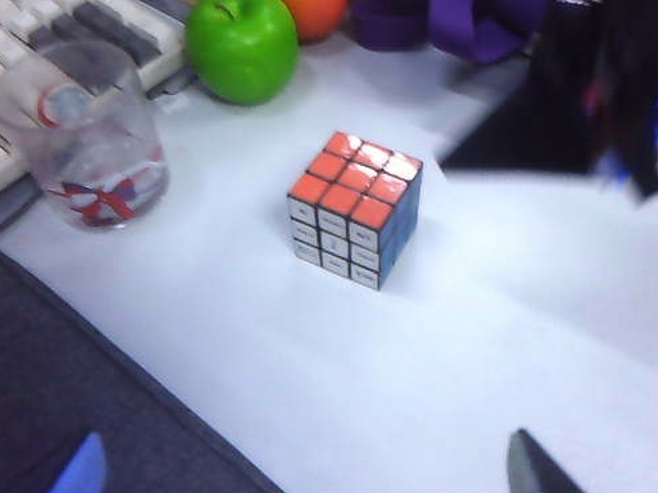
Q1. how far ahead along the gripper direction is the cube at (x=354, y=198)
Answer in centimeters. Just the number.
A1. 22

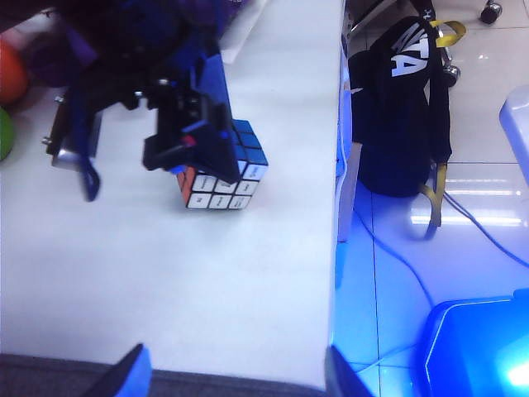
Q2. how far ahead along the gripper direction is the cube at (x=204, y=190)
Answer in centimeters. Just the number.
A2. 21

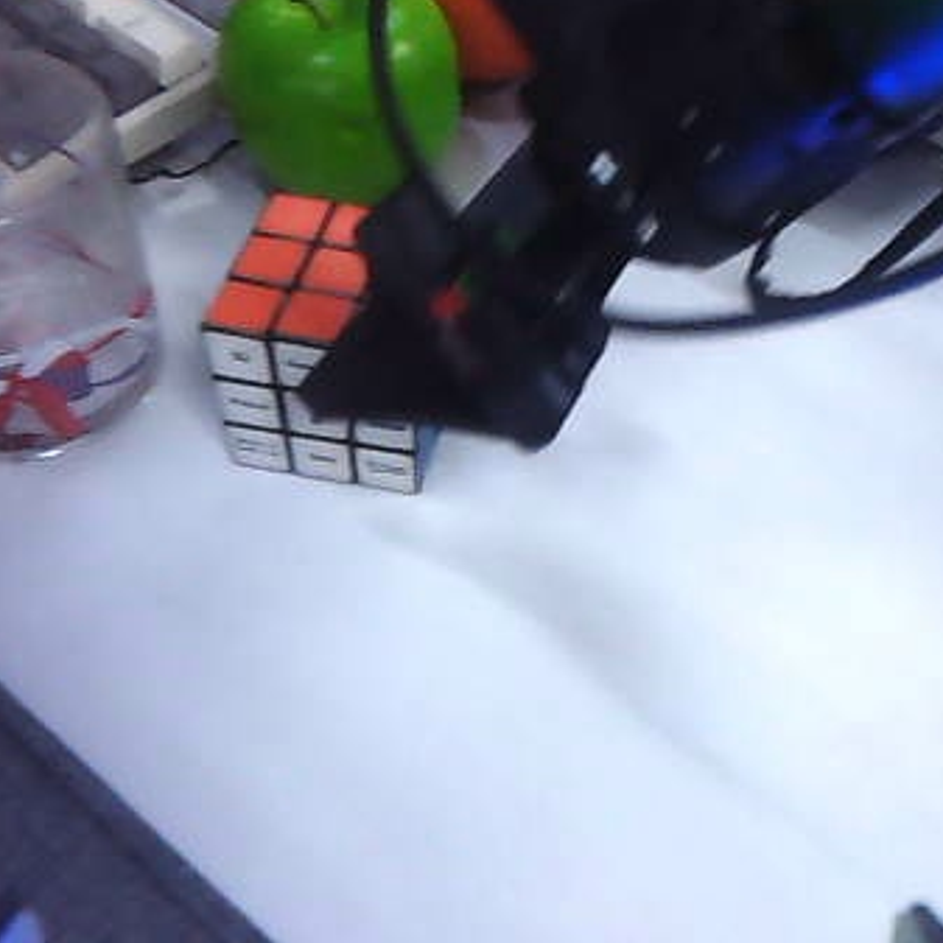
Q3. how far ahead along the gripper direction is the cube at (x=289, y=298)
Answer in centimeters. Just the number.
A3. 25

